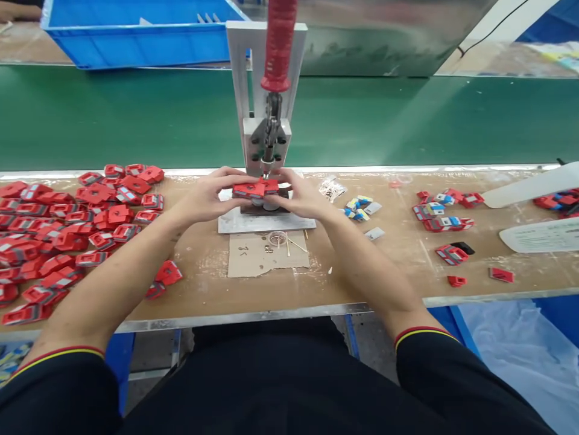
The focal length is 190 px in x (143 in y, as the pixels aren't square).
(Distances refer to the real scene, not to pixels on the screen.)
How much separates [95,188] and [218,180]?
0.275 metres

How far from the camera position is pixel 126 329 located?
28.1cm

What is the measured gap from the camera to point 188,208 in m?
0.245

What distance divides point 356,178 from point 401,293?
34.8 centimetres

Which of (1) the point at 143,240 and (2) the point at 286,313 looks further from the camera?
(2) the point at 286,313

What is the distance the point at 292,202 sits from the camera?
30.9 cm

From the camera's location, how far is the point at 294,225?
1.305ft

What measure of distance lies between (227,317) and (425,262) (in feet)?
1.381

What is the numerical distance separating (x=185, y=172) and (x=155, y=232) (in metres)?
0.270

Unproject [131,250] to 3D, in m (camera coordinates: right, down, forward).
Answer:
(-0.203, 0.055, 0.222)

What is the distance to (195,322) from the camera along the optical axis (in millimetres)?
311

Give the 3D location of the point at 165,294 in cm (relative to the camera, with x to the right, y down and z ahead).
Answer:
(-22.4, 18.4, 31.9)

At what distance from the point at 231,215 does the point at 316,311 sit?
288mm

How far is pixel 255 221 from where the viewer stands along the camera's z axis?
0.386m

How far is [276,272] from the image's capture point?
0.358 meters

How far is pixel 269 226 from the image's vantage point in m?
0.389

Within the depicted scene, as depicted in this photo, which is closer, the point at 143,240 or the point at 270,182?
the point at 143,240

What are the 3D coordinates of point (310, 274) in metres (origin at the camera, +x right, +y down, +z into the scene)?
(0.039, 0.147, 0.370)

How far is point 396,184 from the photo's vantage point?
0.504 metres

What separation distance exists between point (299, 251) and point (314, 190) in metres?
0.163
